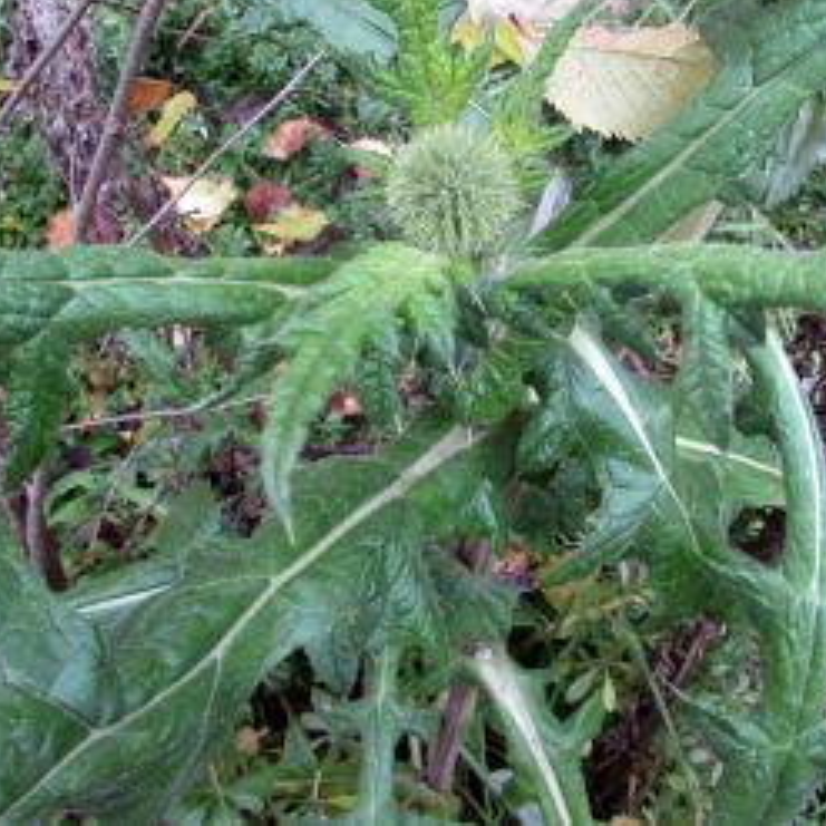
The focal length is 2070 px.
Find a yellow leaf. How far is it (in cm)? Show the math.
Position in the image: (630, 78)
Edges: (546, 98), (710, 61)
Span in pixels = √((710 − 546)² + (98 − 61)²) = 168 px
Physical span ≈ 6.4 cm
Depth = focal length × physical span ÷ span in pixels = 2070 × 6.4 ÷ 168 = 78.9 cm
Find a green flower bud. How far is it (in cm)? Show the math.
Position in the image: (453, 192)
Edges: (409, 145), (496, 242)
Span in pixels = √((496 − 409)² + (242 − 145)²) = 130 px
Physical span ≈ 4.2 cm
Depth = focal length × physical span ÷ span in pixels = 2070 × 4.2 ÷ 130 = 66.9 cm
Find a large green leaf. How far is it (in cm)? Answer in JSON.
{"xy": [820, 25], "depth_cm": 68.8}
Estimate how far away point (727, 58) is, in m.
0.702
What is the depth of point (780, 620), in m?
0.641
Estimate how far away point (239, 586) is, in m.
0.654
